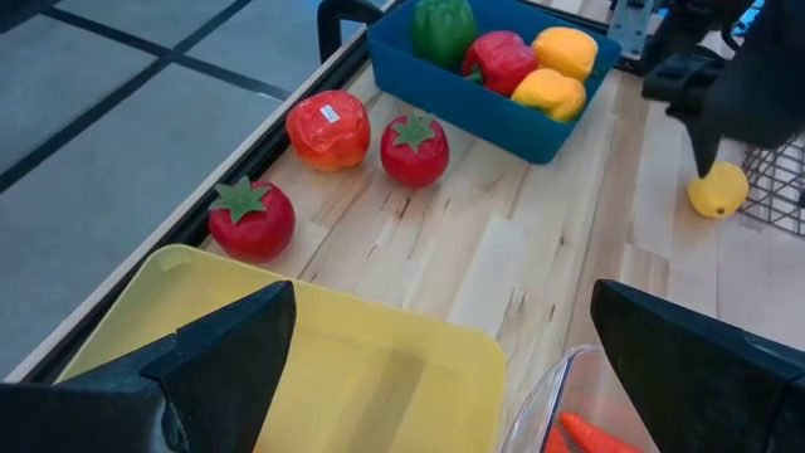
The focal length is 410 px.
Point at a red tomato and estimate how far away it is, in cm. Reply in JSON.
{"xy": [415, 150], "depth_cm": 36.9}
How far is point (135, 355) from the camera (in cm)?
6.7
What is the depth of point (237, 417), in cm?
7.8
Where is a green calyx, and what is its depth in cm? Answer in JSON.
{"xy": [239, 200], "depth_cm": 31.7}
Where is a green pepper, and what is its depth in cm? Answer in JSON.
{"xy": [443, 30], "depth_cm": 47.2}
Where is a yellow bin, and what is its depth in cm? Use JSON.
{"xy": [393, 379], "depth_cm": 31.3}
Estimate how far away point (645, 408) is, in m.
0.087
